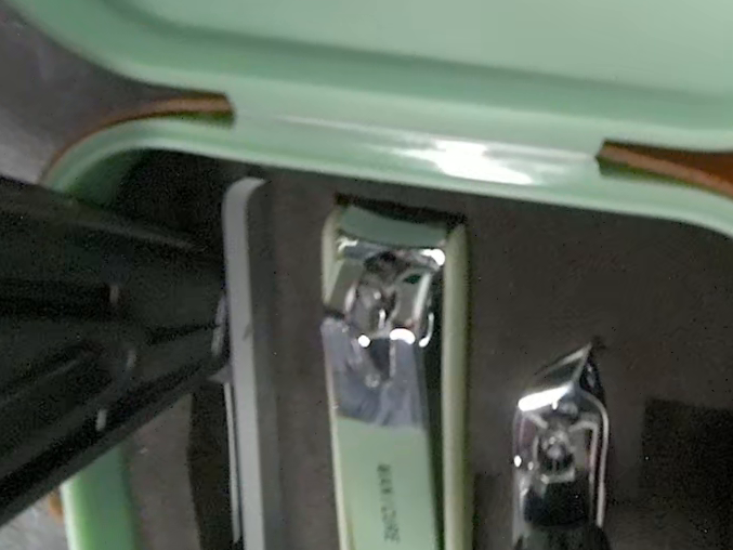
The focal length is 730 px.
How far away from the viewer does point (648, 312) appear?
0.09 metres

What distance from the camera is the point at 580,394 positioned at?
0.310 feet

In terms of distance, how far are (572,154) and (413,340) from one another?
3.2 cm

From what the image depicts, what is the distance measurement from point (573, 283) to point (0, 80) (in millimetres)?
94

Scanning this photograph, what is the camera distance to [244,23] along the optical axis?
0.09 metres

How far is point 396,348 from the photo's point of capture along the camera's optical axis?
0.10m

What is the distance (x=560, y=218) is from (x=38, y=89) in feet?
0.28

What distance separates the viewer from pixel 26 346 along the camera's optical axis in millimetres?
102

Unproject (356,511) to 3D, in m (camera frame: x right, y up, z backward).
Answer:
(0.000, -0.030, -0.111)

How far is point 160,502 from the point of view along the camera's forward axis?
134 millimetres

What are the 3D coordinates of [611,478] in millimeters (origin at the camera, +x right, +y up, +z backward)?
(34, -26, -100)

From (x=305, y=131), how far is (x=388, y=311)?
0.93 inches

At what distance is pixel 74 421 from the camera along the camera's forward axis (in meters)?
0.10

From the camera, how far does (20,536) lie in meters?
0.17

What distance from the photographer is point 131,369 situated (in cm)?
10.1

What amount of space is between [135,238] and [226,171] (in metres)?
0.01

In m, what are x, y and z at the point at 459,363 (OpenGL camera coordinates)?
(0.013, -0.011, -0.099)
